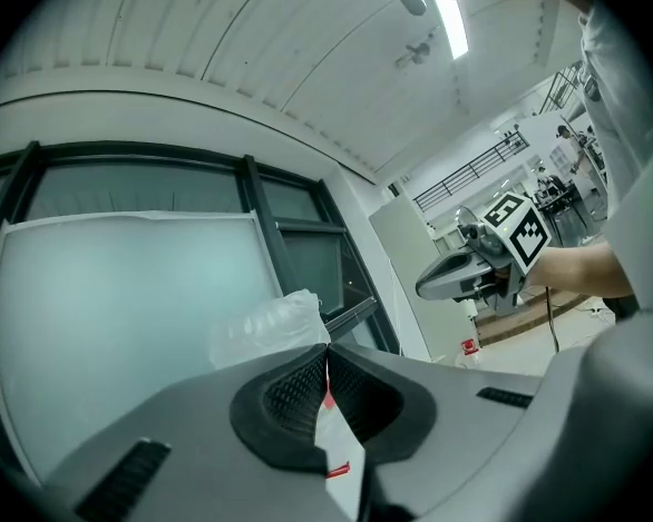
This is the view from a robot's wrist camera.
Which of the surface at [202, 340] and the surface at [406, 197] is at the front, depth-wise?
For the surface at [202, 340] versus the surface at [406, 197], closer to the camera is the surface at [202, 340].
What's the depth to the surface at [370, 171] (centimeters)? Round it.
The photo places the surface at [370, 171] at a depth of 240 cm.
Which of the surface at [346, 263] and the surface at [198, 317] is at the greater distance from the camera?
Of the surface at [346, 263] and the surface at [198, 317], the more remote from the camera is the surface at [346, 263].
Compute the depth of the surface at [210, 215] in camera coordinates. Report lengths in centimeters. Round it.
From the viewpoint of this photo, the surface at [210, 215] is 84 cm away.
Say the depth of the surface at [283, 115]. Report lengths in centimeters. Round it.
Looking through the camera, the surface at [283, 115] is about 117 cm away.
